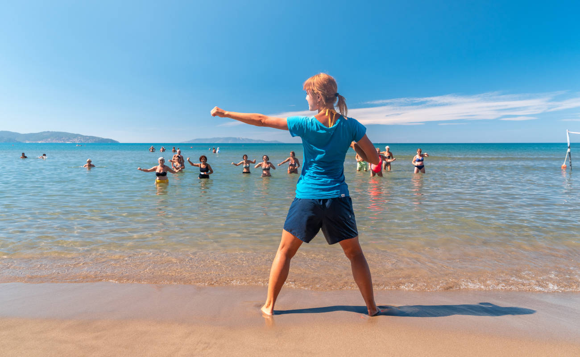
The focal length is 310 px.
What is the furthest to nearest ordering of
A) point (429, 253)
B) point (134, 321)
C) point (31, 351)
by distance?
point (429, 253) > point (134, 321) > point (31, 351)

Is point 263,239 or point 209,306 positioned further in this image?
point 263,239

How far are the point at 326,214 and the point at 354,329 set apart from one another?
3.40 ft

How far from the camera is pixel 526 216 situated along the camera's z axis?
739cm

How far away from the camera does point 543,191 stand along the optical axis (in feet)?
38.4

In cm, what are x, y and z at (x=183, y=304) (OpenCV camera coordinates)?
(-109, 129, 319)

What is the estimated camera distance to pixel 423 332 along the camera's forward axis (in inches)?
104

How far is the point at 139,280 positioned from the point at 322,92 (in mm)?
3137

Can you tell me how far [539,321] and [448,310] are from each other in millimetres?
749

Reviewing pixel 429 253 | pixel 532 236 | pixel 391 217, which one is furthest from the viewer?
pixel 391 217

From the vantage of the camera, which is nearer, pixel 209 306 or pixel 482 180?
pixel 209 306

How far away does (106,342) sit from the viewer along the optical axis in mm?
2477

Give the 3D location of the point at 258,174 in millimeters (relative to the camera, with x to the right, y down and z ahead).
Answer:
(-1988, -236, 19469)

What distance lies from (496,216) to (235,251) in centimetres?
636

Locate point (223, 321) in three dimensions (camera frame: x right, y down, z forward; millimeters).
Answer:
(-600, 1295, 2830)

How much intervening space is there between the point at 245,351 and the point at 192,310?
92 cm

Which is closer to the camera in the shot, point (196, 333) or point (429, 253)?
point (196, 333)

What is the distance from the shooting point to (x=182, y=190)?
12500 millimetres

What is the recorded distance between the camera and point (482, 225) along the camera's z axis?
6617 millimetres

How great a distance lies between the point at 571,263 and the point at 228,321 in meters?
4.88

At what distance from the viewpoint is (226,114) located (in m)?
2.76

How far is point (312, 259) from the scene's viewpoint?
15.3 ft

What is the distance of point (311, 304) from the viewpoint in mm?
3230
